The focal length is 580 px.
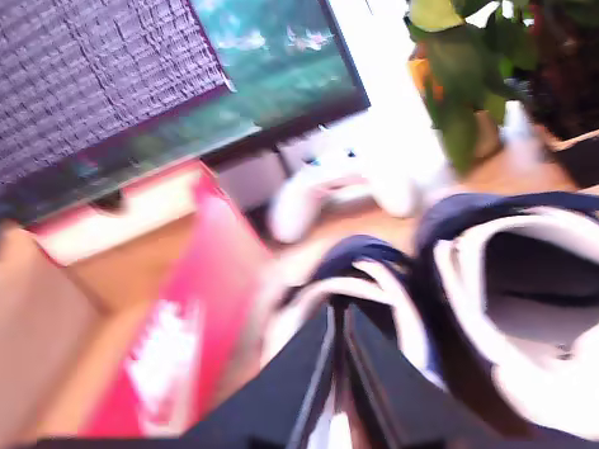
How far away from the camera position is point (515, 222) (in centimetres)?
25.8

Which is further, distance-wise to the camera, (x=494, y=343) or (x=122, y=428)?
(x=122, y=428)

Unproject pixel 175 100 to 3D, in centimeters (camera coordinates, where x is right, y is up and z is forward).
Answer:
(-10.5, 10.5, 49.1)

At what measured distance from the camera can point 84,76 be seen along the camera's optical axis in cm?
50.8

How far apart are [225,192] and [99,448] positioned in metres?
0.451

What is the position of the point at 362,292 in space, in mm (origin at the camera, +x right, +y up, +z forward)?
(29, -32, 270)

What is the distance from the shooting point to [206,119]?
0.491 m

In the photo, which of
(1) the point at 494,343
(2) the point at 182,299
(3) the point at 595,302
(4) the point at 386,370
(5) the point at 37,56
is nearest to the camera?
(4) the point at 386,370

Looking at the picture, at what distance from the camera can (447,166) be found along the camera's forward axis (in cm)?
55.6

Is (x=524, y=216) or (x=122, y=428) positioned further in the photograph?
(x=122, y=428)

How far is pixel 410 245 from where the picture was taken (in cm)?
46.6

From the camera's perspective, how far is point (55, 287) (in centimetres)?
58.1

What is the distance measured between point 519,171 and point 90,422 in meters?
0.369

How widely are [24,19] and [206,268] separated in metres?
0.269

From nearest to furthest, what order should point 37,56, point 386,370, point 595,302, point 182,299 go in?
point 386,370
point 595,302
point 182,299
point 37,56

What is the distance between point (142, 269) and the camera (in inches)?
23.02

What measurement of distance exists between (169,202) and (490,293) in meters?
0.302

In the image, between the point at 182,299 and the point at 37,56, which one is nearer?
the point at 182,299

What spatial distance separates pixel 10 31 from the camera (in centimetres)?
50.8

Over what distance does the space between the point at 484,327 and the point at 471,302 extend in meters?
0.013

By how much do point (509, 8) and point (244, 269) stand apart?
0.295 metres

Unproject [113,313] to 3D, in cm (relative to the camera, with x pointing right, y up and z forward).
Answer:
(-19.6, -9.4, 62.9)

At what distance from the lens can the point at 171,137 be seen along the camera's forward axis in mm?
510
